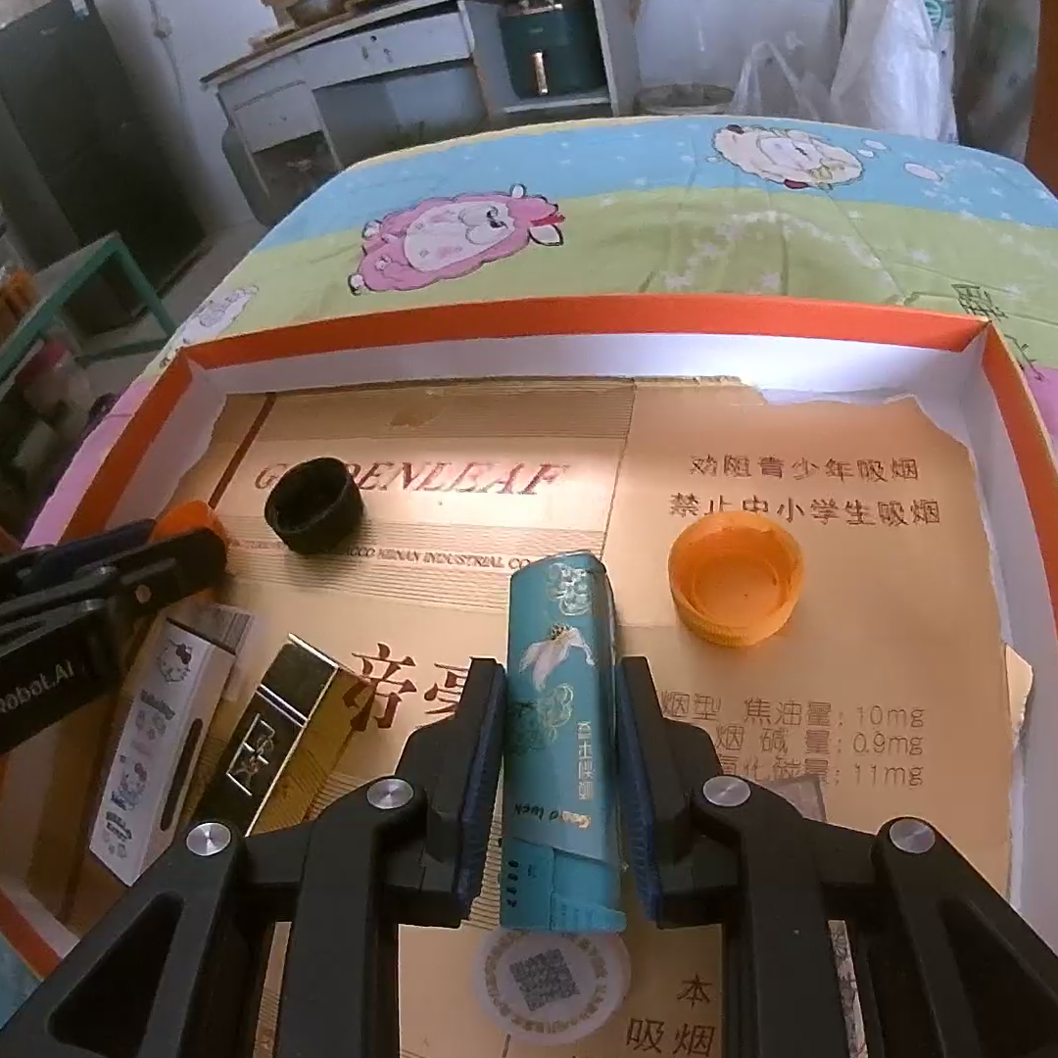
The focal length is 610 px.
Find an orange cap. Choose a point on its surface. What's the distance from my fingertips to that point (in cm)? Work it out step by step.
Where the fingertips would meet: pixel (568, 687), depth ≈ 12.9 cm
Orange cap: pixel (735, 568), depth ≈ 13.4 cm
Forward = object depth - fingertip depth = 13.4 - 12.9 = 0.5 cm
Right of the fingertips ≈ 3.8 cm
Down from the fingertips ≈ -2.6 cm
Distance = √(forward² + right² + down²) = √(0.5² + 3.8² + (-2.6)²) = 4.6 cm
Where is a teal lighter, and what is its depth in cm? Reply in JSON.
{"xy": [561, 798], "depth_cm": 10.1}
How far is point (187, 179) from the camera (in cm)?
201.8
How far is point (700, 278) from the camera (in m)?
0.223
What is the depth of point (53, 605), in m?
0.100
